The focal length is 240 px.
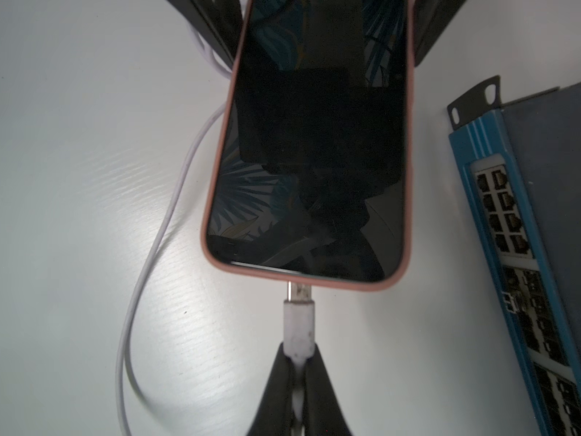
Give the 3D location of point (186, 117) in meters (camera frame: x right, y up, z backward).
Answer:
(-0.080, 0.072, -0.189)

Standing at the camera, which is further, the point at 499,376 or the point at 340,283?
the point at 499,376

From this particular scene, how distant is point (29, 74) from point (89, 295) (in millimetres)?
163

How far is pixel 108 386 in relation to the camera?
18.1 centimetres

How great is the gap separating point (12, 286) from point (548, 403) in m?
0.394

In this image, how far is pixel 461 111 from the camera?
0.179 metres

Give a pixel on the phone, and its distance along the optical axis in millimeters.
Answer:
(313,151), 78 millimeters

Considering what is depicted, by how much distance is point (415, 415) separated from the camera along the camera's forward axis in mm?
181

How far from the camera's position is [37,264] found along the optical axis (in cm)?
18.4

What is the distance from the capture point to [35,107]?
0.618 feet

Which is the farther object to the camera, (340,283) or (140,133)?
(140,133)

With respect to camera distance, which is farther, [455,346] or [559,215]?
[455,346]

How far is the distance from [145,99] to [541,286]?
0.302m

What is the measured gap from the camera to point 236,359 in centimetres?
18.2

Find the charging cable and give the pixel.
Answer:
(298, 321)

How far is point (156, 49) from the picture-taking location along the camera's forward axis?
0.191 meters

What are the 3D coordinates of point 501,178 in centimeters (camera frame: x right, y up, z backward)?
(14.4, 2.5, -16.3)

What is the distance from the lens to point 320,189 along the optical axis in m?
0.076

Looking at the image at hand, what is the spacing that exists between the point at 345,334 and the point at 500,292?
0.123 m
